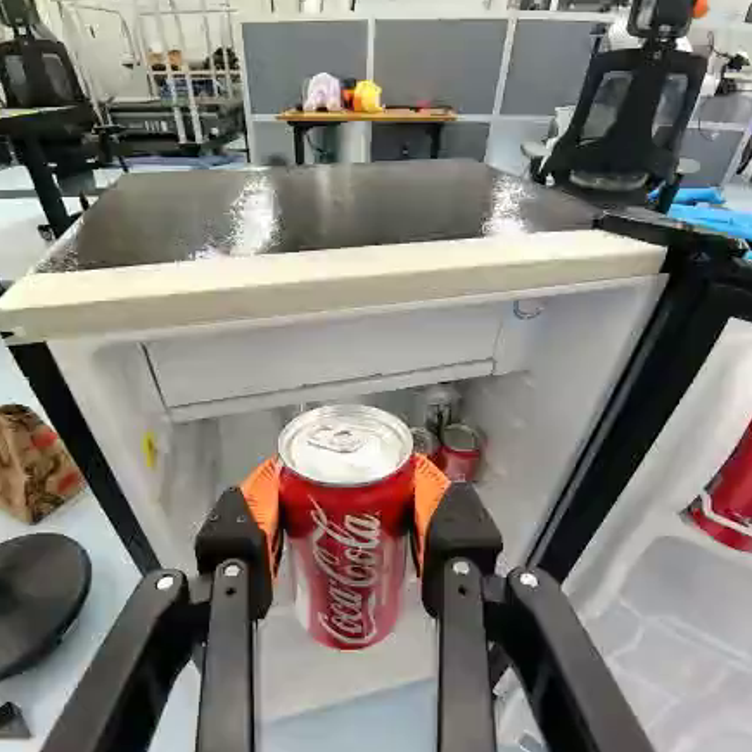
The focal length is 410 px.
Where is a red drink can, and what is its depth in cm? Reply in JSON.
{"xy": [348, 462], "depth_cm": 14.5}
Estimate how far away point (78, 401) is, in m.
0.257
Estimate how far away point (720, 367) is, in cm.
28.7
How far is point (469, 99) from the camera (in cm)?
266.4
